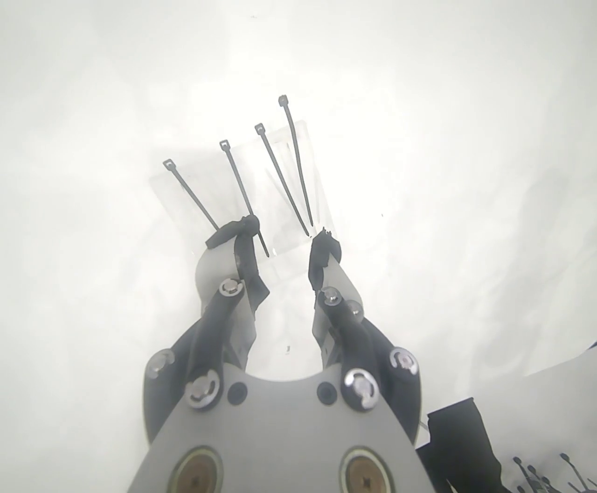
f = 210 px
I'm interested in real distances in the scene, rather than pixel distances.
A straight line from pixel (425, 367) to pixel (204, 176) would be 35.7 centimeters long.
Depth comparison of pixel (182, 286) and pixel (425, 367): the farther is pixel (425, 367).
In camera coordinates, pixel (165, 366) has a depth of 7.0 centimeters.
The nearer to the camera, of pixel (494, 18) and pixel (364, 375), is pixel (364, 375).
The range from the camera to pixel (204, 176) is 15.7 centimeters.
From the look of it, pixel (402, 144) is 17.9 centimeters from the camera.
